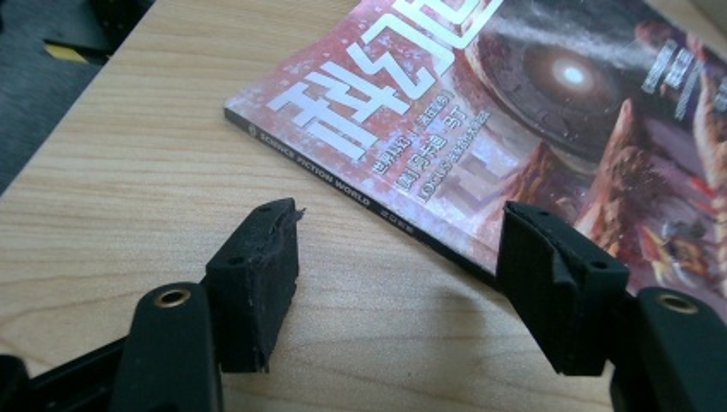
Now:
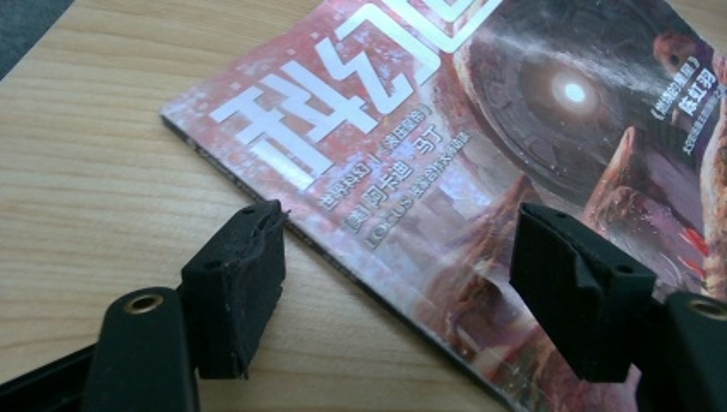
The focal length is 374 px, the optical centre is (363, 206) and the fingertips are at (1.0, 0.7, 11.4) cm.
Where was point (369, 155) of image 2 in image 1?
[407, 131]
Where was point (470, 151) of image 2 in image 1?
[492, 125]
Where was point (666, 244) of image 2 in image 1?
[676, 190]
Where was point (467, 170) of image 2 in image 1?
[492, 140]
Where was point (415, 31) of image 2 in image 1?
[429, 33]
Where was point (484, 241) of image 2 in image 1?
[518, 193]
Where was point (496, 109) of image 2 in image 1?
[508, 91]
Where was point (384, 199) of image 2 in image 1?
[427, 164]
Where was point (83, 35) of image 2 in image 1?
[145, 53]
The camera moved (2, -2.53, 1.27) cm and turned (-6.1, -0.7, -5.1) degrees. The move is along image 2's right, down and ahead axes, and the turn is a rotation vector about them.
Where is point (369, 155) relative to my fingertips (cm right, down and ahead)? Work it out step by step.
Same point in image 1: (407, 131)
Lens distortion: small
Corrected for the turn = (407, 131) rotated by (6.1, 0.7, 5.1) degrees = (421, 93)
Disparity in y = 93 - 155 = -62 px
Pixels from centre = 93 - 206 = -113 px
Depth = (focal length * move down - pixels from centre * move ahead) / disparity = (374 * (-2.53) - (-113) * 1.27) / (-62) = (-946.22 - (-143.51)) / (-62) = -802.71 / (-62) = 12.9 cm
Right of the camera = (x - centre x) * depth / focal length = (369 - 363) * 12.9 / 374 = 0.2 cm
Down from the camera = (y - centre y) * depth / focal length = (155 - 206) * 12.9 / 374 = -1.8 cm
From the fingertips = (right, down, depth) - fingertips = (0.2, -1.8, 12.9) - (1.0, 0.7, 11.4) = (-0.8, -2.5, 1.5) cm
Between the fingers? no
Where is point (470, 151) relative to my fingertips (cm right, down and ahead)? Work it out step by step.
Same point in image 1: (492, 125)
Lens distortion: small
Corrected for the turn = (492, 125) rotated by (6.1, 0.7, 5.1) degrees = (510, 94)
Disparity in y = 94 - 151 = -57 px
Pixels from centre = 94 - 206 = -112 px
Depth = (focal length * move down - pixels from centre * move ahead) / disparity = (374 * (-2.53) - (-112) * 1.27) / (-57) = (-946.22 - (-142.24)) / (-57) = -803.98 / (-57) = 14.1 cm
Right of the camera = (x - centre x) * depth / focal length = (470 - 363) * 14.1 / 374 = 4.0 cm
Down from the camera = (y - centre y) * depth / focal length = (151 - 206) * 14.1 / 374 = -2.1 cm
From the fingertips = (right, down, depth) - fingertips = (4.0, -2.1, 14.1) - (1.0, 0.7, 11.4) = (3.0, -2.8, 2.7) cm
Between the fingers? no
